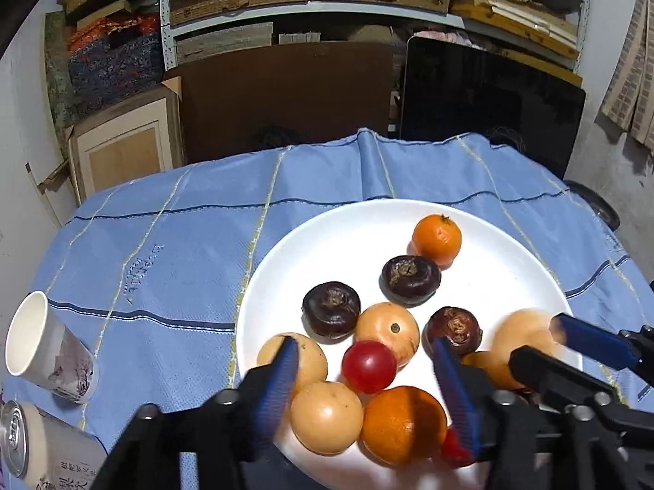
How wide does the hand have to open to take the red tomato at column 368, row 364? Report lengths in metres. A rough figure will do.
Roughly 0.03 metres.

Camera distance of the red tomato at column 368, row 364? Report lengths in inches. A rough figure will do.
Roughly 6 inches.

